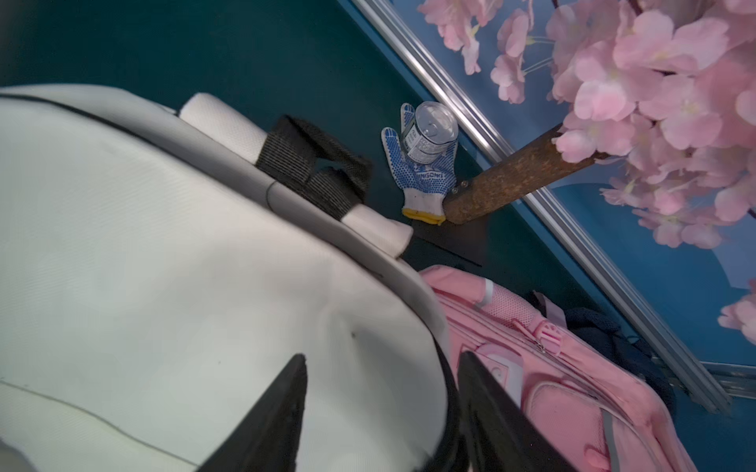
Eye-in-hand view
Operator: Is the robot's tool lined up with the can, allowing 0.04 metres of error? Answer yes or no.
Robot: No.
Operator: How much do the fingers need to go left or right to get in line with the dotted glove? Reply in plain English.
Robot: From here, 0.082 metres right.
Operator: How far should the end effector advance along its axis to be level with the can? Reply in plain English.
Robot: Approximately 0.387 metres.
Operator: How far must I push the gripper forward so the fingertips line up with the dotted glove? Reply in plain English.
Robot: Around 0.383 metres to go.
